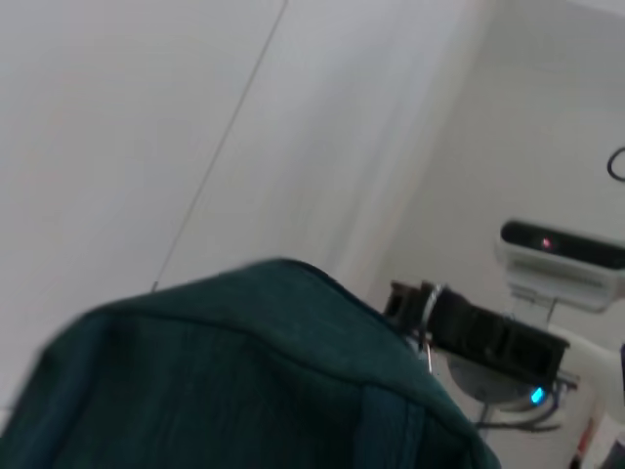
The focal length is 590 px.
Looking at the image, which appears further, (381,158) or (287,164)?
(381,158)

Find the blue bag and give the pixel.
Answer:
[243,381]

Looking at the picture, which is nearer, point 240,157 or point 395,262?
point 240,157

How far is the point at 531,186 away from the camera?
1.632 meters

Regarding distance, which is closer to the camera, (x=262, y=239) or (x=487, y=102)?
(x=262, y=239)

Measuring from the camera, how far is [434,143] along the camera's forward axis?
161.6cm

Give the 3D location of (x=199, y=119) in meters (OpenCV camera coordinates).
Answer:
(-0.110, -0.122, 0.618)

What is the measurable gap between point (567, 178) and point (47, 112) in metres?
1.479

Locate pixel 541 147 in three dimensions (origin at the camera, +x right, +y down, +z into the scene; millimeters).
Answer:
(641, -246, 1633)

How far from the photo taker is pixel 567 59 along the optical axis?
1631 millimetres

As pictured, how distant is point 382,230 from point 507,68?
59.9 centimetres

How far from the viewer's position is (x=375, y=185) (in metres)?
1.273

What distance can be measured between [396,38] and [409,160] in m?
0.453

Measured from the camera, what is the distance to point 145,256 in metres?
0.633

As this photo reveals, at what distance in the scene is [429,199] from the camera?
5.477 feet

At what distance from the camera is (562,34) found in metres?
1.635

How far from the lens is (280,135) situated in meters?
0.792

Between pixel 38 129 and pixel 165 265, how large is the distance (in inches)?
10.00
